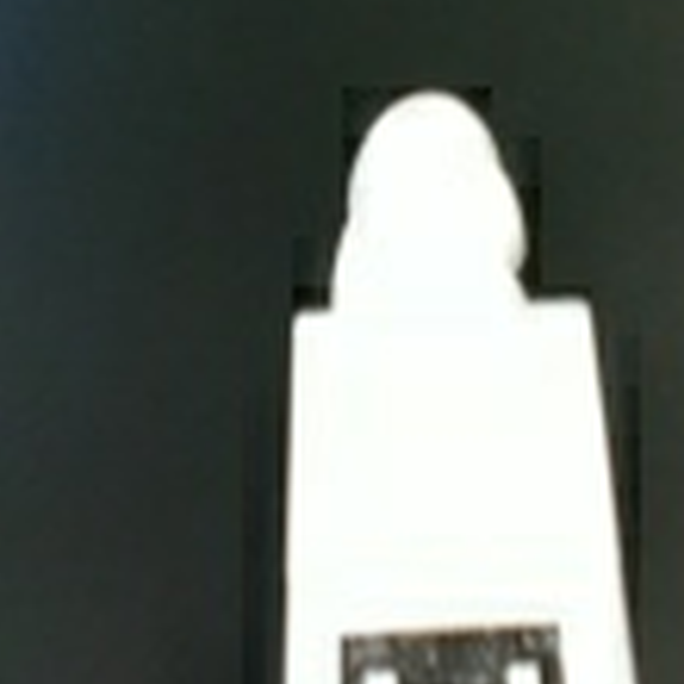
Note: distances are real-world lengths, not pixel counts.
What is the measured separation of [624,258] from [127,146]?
78 mm

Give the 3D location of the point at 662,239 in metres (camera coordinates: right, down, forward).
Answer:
(0.049, -0.009, 0.147)

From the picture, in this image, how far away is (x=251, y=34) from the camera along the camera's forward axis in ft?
0.555

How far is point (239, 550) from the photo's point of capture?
12.8 centimetres

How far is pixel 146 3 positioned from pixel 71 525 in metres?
0.063

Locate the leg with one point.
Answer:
[457, 612]

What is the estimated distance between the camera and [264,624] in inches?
4.84

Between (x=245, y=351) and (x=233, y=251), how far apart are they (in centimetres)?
1.2

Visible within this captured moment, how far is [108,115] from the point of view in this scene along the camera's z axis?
0.162 meters

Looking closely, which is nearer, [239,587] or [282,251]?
[239,587]

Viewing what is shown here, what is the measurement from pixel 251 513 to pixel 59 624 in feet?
0.082

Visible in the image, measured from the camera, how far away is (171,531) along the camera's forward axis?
0.423 ft

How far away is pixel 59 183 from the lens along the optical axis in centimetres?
15.6

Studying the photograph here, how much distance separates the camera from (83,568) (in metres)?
0.127

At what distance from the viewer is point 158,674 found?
12.1cm

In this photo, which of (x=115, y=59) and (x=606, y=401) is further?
(x=115, y=59)

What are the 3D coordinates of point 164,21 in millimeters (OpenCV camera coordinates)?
(-30, -31, 171)
